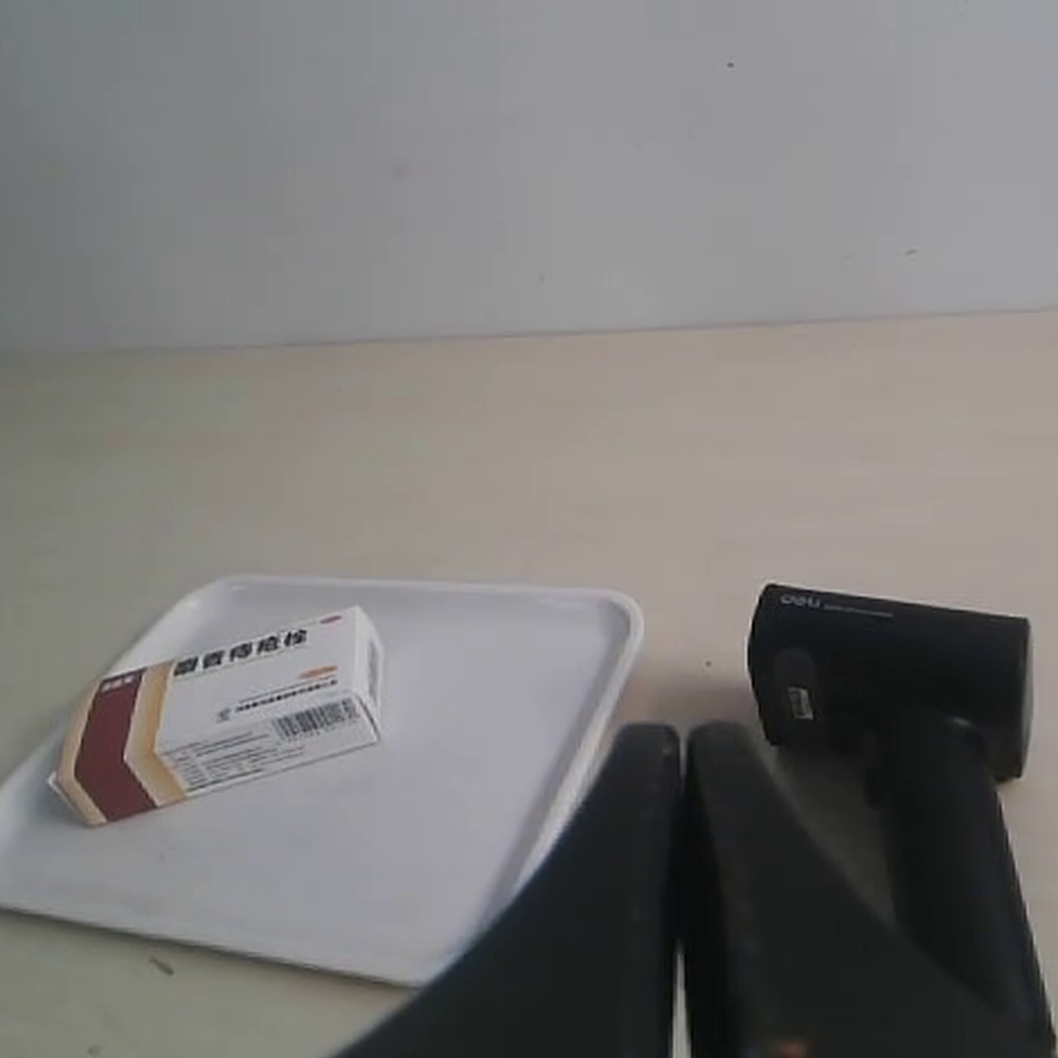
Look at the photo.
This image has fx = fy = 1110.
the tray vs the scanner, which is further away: tray
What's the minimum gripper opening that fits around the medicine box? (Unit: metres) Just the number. 0.061
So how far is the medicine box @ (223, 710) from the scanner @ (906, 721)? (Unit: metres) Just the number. 0.268
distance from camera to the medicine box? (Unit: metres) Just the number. 0.444
